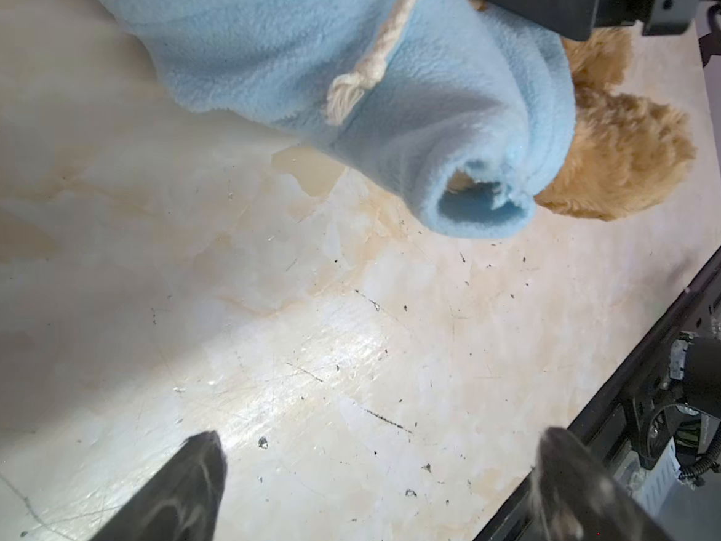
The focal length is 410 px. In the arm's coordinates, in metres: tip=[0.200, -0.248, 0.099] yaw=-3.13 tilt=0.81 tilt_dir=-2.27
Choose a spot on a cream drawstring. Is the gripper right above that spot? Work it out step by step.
Cream drawstring: at (347, 89)
Going straight down, the gripper lands at: (244, 378)
Error right in the image ≈ -0.002 m
Error up in the image ≈ 0.084 m
Image right, in the arm's axes = (cos(yaw), sin(yaw)) = (cos(-3.13), sin(-3.13)) = (-1.000, -0.012)
Image up, in the arm's axes = (-sin(yaw), cos(yaw)) = (0.012, -1.000)
Move = error right × image right + error up × image up = -0.002 × (-1.000, -0.012) + 0.084 × (0.012, -1.000) = (0.003, -0.084) m
Target = tip + move = (0.200, -0.248) + (0.003, -0.084) = (0.203, -0.332) m
Length of the move = √(0.003² + (-0.084)²) = 0.084 m
Lined up (within 0.02 m)? 0.084 ≥ 0.02, so no
